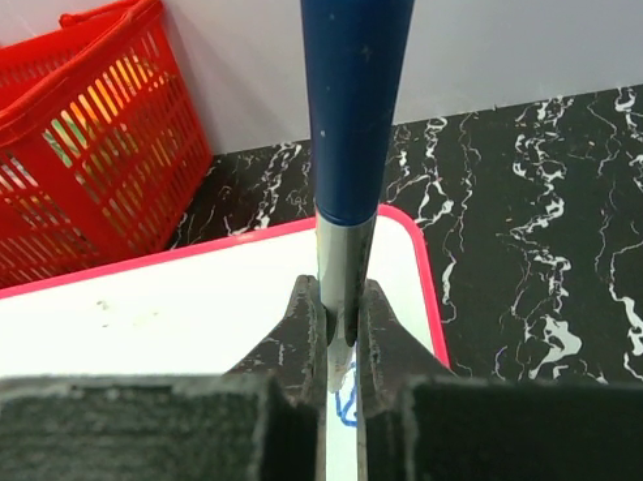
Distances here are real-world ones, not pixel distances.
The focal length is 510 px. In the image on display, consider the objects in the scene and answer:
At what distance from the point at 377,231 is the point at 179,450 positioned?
0.23 metres

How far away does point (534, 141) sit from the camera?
559mm

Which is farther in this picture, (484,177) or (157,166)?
(157,166)

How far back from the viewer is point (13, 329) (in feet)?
1.07

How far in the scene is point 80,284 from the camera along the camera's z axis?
1.018 feet

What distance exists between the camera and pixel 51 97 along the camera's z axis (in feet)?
1.53

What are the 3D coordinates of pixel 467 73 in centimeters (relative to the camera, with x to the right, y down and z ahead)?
(18.0, -20.6, 61.3)

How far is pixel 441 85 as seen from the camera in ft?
2.08

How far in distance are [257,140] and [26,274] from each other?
346 mm

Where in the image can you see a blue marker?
(355, 93)

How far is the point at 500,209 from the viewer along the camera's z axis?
1.635ft

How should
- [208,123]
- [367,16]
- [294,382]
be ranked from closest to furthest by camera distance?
[367,16], [294,382], [208,123]

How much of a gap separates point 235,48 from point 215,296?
46.8 centimetres

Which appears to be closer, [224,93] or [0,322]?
[0,322]

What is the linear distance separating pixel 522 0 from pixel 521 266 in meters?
0.31

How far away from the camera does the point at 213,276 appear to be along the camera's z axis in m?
0.29

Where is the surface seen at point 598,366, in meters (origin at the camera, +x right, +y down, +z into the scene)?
(0.196, 0.090, 0.350)

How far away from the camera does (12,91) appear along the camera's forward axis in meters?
0.77
